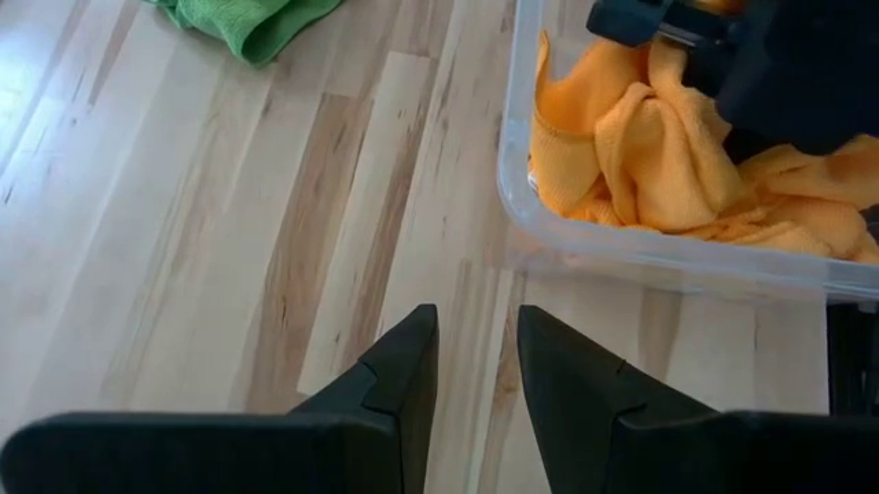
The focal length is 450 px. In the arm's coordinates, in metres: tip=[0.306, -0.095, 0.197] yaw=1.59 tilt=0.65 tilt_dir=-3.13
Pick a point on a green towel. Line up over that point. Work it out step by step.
Green towel: pixel (257, 25)
Going straight down, the gripper lands at: (457, 367)
Offset right in the picture ~ -0.161 m
Offset up in the picture ~ 0.269 m
Picture right, in the arm's axes = (cos(yaw), sin(yaw)) = (cos(1.59), sin(1.59)) = (-0.019, 1.000)
Picture up, in the arm's axes = (-sin(yaw), cos(yaw)) = (-1.000, -0.019)
Move = offset right * picture right + offset up * picture up = -0.161 * (-0.019, 1.000) + 0.269 * (-1.000, -0.019) = (-0.266, -0.166) m
Target = tip + move = (0.306, -0.095) + (-0.266, -0.166) = (0.040, -0.261) m
Distance to move = sqrt((-0.266)**2 + (-0.166)**2) = 0.314 m
Lined up before the move (within 0.02 m)? 0.314 >= 0.02, so no
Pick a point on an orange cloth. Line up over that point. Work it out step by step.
Orange cloth: pixel (651, 159)
Going straight down, the gripper lands at: (457, 367)
Offset right in the picture ~ 0.103 m
Offset up in the picture ~ 0.104 m
Picture right, in the arm's axes = (cos(yaw), sin(yaw)) = (cos(1.59), sin(1.59)) = (-0.019, 1.000)
Picture up, in the arm's axes = (-sin(yaw), cos(yaw)) = (-1.000, -0.019)
Move = offset right * picture right + offset up * picture up = 0.103 * (-0.019, 1.000) + 0.104 * (-1.000, -0.019) = (-0.106, 0.101) m
Target = tip + move = (0.306, -0.095) + (-0.106, 0.101) = (0.200, 0.006) m
Distance to move = sqrt((-0.106)**2 + 0.101**2) = 0.146 m
Lined up before the move (within 0.02 m)? 0.146 >= 0.02, so no
